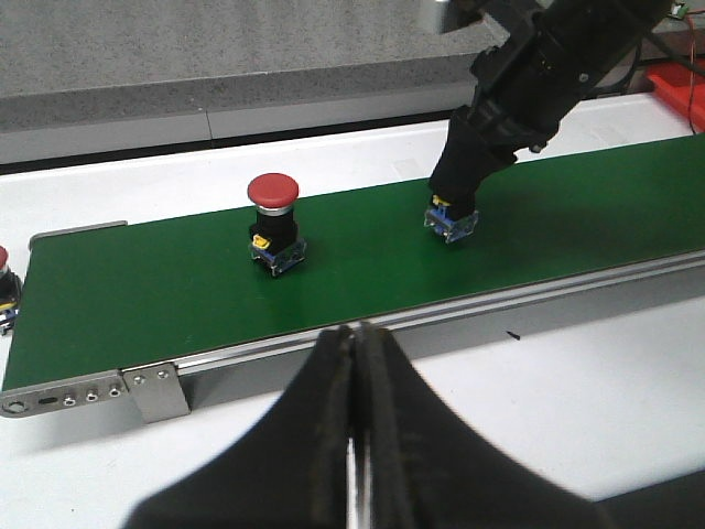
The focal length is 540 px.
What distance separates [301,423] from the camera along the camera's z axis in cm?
7.7

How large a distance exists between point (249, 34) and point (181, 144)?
163 mm

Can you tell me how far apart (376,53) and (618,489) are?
0.51 metres

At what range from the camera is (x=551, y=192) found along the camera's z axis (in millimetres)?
507

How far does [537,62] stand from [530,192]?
19.3cm

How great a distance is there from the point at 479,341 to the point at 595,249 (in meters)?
0.12

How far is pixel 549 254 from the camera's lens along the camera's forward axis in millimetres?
448

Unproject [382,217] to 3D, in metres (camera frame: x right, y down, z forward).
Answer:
(0.026, -0.020, 0.481)

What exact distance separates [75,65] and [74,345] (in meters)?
0.38

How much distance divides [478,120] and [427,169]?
0.30 meters

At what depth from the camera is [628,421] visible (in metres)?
0.42

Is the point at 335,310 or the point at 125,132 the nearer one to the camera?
the point at 335,310

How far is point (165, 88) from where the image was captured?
0.60m

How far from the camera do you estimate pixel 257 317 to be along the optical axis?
399 mm

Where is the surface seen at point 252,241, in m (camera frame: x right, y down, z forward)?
(-0.076, 0.001, 0.409)

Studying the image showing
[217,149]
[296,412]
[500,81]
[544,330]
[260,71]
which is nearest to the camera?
[296,412]

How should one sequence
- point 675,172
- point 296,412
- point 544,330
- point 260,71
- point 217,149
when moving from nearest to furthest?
1. point 296,412
2. point 544,330
3. point 675,172
4. point 260,71
5. point 217,149

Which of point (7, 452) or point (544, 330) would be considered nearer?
point (7, 452)

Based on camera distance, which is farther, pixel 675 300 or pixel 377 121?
pixel 377 121

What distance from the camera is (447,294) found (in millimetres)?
416

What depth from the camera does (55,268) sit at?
0.43 meters

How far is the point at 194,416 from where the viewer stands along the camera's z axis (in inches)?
16.48

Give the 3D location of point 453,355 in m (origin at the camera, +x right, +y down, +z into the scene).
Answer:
(0.085, 0.098, 0.460)
